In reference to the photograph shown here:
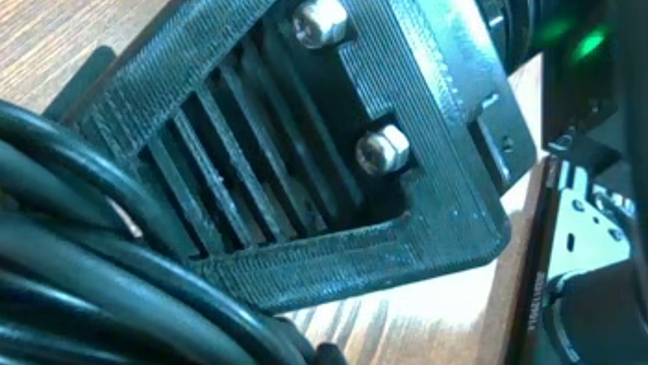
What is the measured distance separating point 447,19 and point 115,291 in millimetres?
62

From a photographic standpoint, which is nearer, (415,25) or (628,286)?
(415,25)

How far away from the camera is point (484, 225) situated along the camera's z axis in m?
0.094

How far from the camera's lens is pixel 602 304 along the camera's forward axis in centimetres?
34.5

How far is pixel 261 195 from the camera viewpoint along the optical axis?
0.320 feet

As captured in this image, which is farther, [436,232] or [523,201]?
[523,201]

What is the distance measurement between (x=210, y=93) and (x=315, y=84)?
1.6cm

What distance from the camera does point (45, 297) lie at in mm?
73

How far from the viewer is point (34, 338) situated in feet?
0.237

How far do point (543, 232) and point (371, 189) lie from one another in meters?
0.360

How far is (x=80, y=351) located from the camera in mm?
76

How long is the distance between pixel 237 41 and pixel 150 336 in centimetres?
4.5

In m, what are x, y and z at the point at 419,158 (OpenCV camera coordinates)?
(0.014, -0.004, 0.092)

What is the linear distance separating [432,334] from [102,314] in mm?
306

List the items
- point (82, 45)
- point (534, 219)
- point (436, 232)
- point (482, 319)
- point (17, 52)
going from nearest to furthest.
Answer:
1. point (436, 232)
2. point (17, 52)
3. point (82, 45)
4. point (482, 319)
5. point (534, 219)

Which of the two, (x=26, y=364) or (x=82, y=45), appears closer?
(x=26, y=364)

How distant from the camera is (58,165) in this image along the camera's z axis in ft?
0.244

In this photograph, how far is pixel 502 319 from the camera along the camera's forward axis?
1.278 ft

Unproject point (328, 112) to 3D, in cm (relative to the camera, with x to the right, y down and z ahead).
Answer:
(0.1, -1.1, 9.1)

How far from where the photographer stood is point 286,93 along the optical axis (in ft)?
0.299

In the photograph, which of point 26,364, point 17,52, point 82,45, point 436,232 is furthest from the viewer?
point 82,45

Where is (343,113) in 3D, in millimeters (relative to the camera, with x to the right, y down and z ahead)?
(3, -10, 91)

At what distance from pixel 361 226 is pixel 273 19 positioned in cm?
3.5
